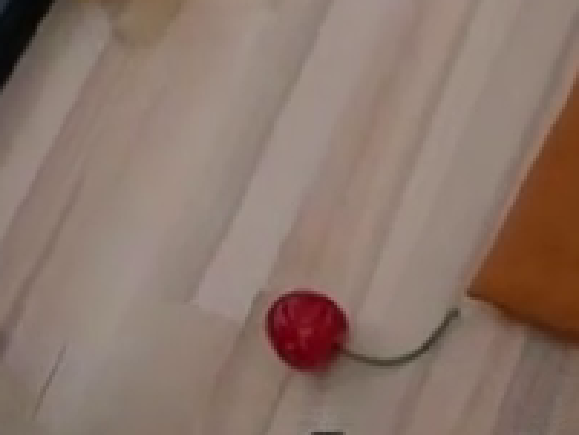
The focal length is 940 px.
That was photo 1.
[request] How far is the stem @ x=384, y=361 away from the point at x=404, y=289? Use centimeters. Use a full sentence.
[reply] In the real scene, the stem @ x=384, y=361 and the point at x=404, y=289 are separated by 2.5 cm, point to point.
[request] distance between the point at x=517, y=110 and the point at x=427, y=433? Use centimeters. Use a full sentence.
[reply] The real-world distance between the point at x=517, y=110 and the point at x=427, y=433 is approximately 11.6 cm.
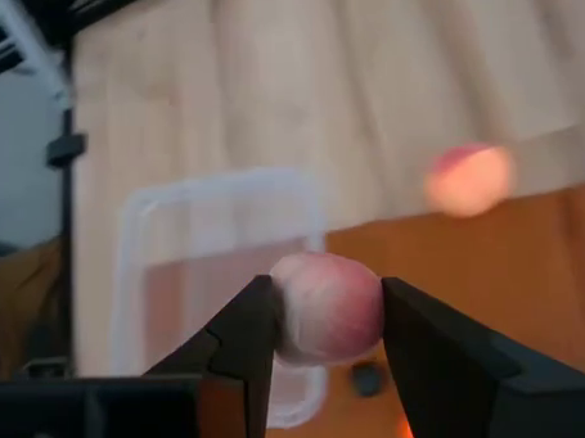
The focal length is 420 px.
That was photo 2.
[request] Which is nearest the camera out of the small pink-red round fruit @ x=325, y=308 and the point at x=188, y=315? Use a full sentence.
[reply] Weighing the small pink-red round fruit @ x=325, y=308 against the point at x=188, y=315 for camera distance, the nearer is the small pink-red round fruit @ x=325, y=308.
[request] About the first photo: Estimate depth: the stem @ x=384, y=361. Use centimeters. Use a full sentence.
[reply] The image puts the stem @ x=384, y=361 at a depth of 29.3 cm.
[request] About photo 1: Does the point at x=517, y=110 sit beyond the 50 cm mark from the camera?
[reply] no
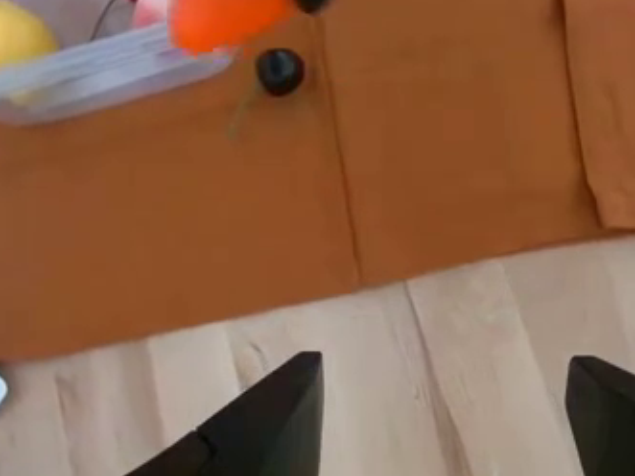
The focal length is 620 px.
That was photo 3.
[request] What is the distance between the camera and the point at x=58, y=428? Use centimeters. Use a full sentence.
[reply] The depth at the point at x=58, y=428 is 32.1 cm.
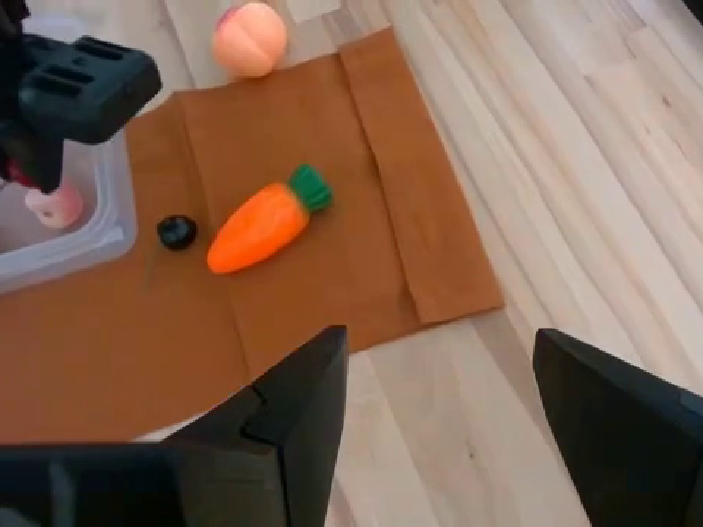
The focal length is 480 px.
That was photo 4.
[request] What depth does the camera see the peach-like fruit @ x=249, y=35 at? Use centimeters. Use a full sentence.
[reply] The depth at the peach-like fruit @ x=249, y=35 is 34.4 cm.
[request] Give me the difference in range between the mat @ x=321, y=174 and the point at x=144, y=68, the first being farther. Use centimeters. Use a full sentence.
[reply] Relative to the point at x=144, y=68, the mat @ x=321, y=174 is further back by 10.9 cm.
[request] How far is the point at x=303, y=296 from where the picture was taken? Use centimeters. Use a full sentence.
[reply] The point at x=303, y=296 sits 32.0 cm from the camera.
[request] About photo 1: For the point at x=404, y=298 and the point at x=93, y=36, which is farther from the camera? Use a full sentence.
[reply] Between the point at x=93, y=36 and the point at x=404, y=298, the one that lies farther from the camera is the point at x=93, y=36.
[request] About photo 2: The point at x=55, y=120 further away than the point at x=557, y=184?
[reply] yes
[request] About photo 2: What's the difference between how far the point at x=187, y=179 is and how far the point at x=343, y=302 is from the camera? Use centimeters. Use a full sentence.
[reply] The distance from the camera to the point at x=187, y=179 exceeds that to the point at x=343, y=302 by 30.9 cm.
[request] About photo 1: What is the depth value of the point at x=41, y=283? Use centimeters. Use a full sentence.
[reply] The estimated depth of the point at x=41, y=283 from the camera is 36.1 cm.
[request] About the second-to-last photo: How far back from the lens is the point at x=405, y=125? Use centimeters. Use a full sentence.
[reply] Relative to the camera, the point at x=405, y=125 sits at a depth of 32.1 cm.
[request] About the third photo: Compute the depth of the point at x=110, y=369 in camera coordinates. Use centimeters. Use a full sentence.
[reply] Relative to the camera, the point at x=110, y=369 sits at a depth of 32.2 cm.
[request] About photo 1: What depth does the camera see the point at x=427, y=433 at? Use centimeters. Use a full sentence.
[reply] Measured from the camera, the point at x=427, y=433 is 27.7 cm away.
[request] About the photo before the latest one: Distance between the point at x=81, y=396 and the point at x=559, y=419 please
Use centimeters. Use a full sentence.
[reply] The actual distance between the point at x=81, y=396 and the point at x=559, y=419 is close to 23.5 cm.
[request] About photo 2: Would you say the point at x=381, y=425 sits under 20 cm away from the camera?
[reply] no
